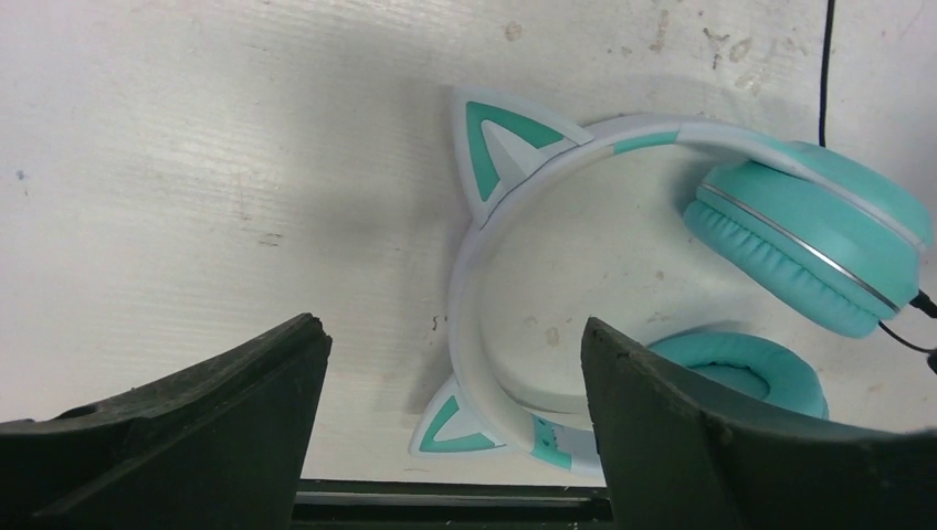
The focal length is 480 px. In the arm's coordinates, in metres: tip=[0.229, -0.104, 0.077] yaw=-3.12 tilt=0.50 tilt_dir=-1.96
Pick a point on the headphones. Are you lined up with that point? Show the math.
Headphones: pixel (795, 212)
Going straight down, the gripper lands at: (422, 244)
Gap right in the image ≈ 0.127 m
Gap up in the image ≈ 0.026 m
Image right, in the arm's axes = (cos(yaw), sin(yaw)) = (cos(-3.12), sin(-3.12)) = (-1.000, -0.022)
Image up, in the arm's axes = (-sin(yaw), cos(yaw)) = (0.022, -1.000)
Move = gap right × image right + gap up × image up = 0.127 × (-1.000, -0.022) + 0.026 × (0.022, -1.000) = (-0.126, -0.029) m
New position = tip + move = (0.229, -0.104) + (-0.126, -0.029) = (0.103, -0.133) m
Length of the move = √((-0.126)² + (-0.029)²) = 0.129 m
Lined up (within 0.02 m)? 0.129 ≥ 0.02, so no
